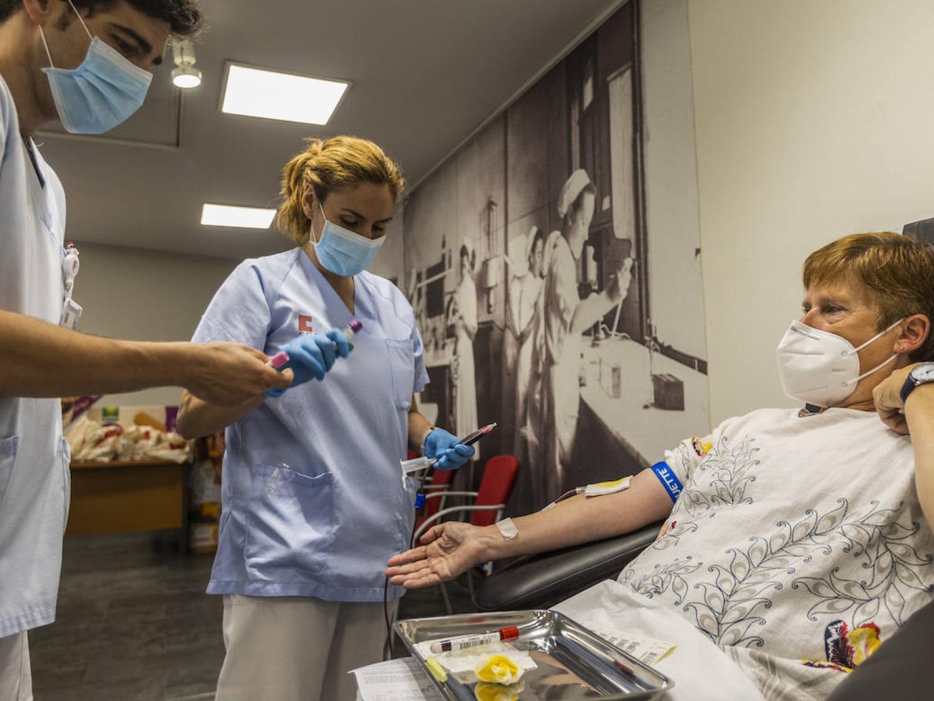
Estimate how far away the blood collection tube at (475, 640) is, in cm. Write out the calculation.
Endpoints: (430, 649), (520, 631)
Physical size ~ 12.6 cm
Size in pixels = sqrt((520 - 430)**2 + (649 - 631)**2) = 92 px
Focal length ~ 710 px
Depth = focal length * physical size / size in pixels = 710 * 12.6 / 92 = 97.2 cm
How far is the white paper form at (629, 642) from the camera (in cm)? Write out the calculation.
Endpoints: (582, 624), (675, 650)
Physical size ~ 13.1 cm
Size in pixels = sqrt((675 - 582)**2 + (650 - 624)**2) = 97 px
Depth = focal length * physical size / size in pixels = 710 * 13.1 / 97 = 95.9 cm
